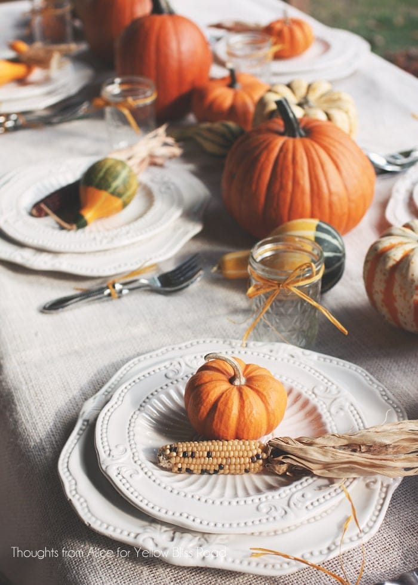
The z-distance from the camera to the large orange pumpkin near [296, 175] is 1.098 m.
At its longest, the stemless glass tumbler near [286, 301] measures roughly 0.106 m.
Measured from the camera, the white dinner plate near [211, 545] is 0.765 m away.
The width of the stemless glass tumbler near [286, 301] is 0.069 m.
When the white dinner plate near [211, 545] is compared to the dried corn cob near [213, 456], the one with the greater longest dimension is the white dinner plate.
